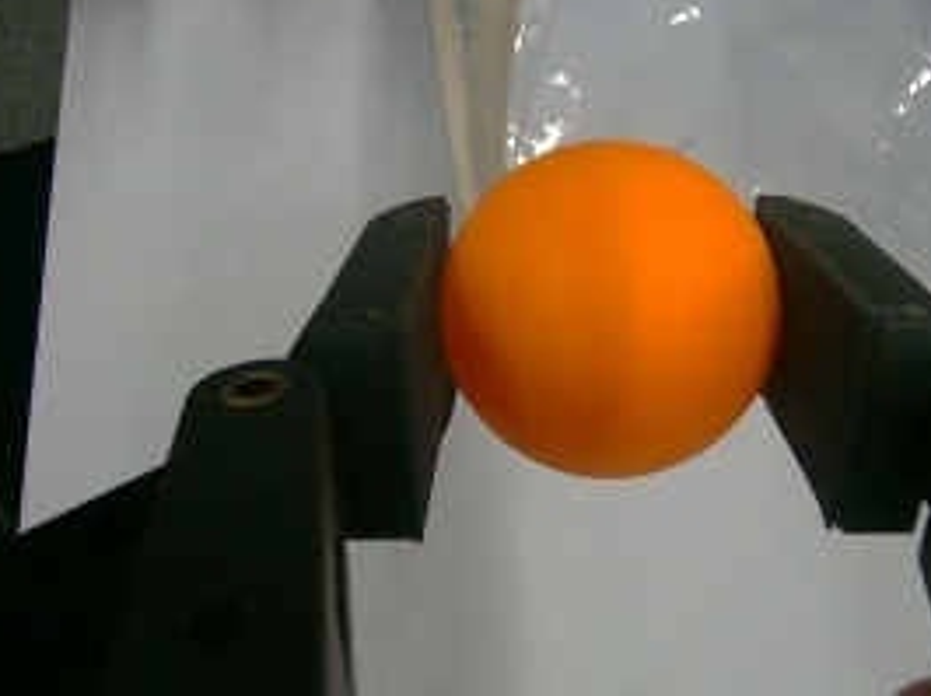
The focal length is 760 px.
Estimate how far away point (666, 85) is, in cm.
31.3
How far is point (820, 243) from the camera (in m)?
0.092
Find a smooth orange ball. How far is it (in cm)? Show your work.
Pixel: (607, 285)
Opposite edges: (459, 385), (760, 234)
Span in pixels = sqrt((760 - 459)**2 + (385 - 234)**2) = 337 px
Physical span ~ 4.2 cm
Depth = focal length * physical span / span in pixels = 760 * 4.2 / 337 = 9.5 cm
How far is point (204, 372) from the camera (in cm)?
27.7
